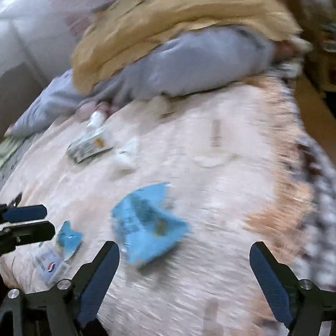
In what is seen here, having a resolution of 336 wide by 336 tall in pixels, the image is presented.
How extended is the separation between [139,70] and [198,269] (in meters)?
0.455

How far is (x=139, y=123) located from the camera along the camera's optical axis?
46.8 cm

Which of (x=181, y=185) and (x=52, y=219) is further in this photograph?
(x=52, y=219)

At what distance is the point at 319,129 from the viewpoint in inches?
8.91

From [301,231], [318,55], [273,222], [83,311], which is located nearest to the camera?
[83,311]

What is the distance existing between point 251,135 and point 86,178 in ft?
1.118

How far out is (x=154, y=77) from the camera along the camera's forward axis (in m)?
0.382

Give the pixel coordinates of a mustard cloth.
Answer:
[186, 11]

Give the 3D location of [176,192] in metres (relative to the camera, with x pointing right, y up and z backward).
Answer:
(0.011, -0.032, -0.253)

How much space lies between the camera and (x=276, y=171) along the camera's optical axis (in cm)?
20.3

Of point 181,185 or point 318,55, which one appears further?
point 318,55

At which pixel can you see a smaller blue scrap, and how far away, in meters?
(69, 240), 0.246 meters

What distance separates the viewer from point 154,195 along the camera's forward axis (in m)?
0.230

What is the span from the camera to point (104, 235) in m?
0.251

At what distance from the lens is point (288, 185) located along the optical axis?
0.589ft

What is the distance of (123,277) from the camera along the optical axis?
18.6 centimetres

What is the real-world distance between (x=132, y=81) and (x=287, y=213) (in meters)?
0.463

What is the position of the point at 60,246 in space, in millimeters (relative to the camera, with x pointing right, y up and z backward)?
(-167, -113, -248)

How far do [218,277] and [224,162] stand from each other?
0.484 feet
